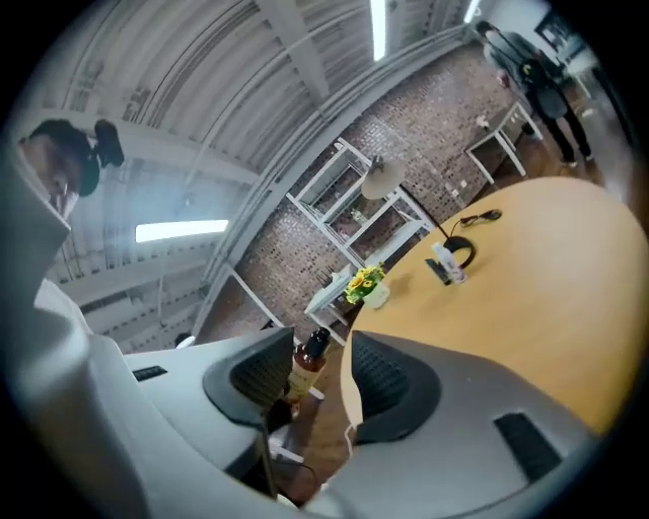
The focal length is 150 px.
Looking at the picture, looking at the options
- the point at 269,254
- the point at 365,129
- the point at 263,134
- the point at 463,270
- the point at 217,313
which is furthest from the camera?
the point at 217,313

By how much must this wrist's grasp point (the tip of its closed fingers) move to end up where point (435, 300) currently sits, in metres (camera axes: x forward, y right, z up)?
(0.296, 0.362, -0.093)

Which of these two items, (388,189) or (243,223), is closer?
(388,189)

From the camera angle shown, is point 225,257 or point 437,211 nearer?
point 437,211

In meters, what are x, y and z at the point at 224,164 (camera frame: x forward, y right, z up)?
(1.472, -1.133, 1.047)

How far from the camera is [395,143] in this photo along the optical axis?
6.587 feet

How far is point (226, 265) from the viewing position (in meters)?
3.121

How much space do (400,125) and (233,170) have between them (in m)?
2.649

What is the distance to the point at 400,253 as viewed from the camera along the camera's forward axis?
2.306 metres

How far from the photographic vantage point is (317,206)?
2503mm

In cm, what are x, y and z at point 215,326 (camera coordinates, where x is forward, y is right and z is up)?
(401.2, -334.4, -231.1)

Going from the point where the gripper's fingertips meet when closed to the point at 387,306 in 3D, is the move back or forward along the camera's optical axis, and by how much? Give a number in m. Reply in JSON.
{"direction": "forward", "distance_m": 0.499}

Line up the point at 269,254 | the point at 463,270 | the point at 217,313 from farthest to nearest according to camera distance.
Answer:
the point at 217,313
the point at 269,254
the point at 463,270

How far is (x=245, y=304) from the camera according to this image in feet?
11.164

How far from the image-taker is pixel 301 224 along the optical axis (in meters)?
2.661

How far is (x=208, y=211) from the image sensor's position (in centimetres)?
224.2

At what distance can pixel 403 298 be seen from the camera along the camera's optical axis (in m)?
0.561

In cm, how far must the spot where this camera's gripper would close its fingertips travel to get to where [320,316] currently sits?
305.6

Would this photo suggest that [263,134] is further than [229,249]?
No

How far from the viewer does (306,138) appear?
6.748 ft

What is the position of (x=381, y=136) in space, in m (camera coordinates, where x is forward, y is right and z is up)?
(2.042, 0.984, 1.918)

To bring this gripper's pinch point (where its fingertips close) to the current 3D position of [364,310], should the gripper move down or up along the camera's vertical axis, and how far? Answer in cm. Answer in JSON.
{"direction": "down", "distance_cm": 24.0}

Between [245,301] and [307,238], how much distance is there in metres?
2.225

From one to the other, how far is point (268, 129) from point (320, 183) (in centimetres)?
120.7

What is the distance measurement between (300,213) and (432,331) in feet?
8.424

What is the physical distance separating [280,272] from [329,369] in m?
1.907

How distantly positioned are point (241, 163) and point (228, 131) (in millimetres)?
502
